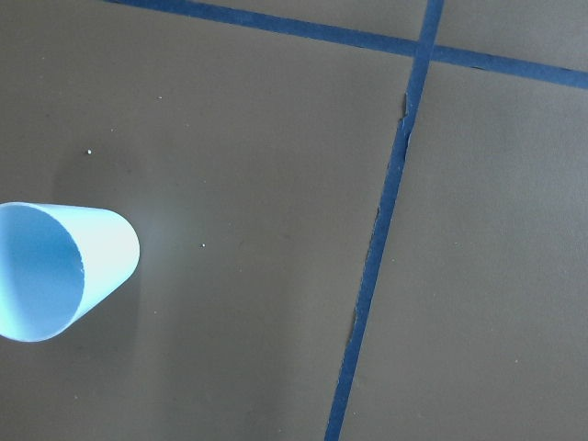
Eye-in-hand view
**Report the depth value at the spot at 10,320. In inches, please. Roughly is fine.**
About 10 in.

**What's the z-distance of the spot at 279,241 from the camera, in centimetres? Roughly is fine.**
I'd say 30 cm.

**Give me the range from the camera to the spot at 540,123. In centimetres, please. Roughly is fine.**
I'd estimate 27 cm.

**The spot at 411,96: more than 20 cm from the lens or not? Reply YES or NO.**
YES

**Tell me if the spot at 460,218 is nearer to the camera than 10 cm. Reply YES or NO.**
NO

